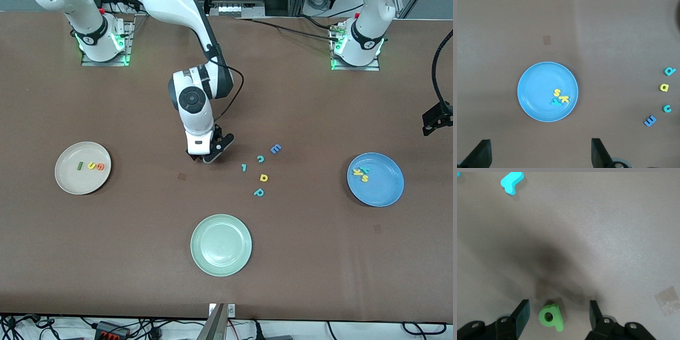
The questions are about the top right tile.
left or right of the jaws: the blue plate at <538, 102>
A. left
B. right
A
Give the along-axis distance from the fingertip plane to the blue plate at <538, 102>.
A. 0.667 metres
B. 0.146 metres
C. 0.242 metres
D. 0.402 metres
D
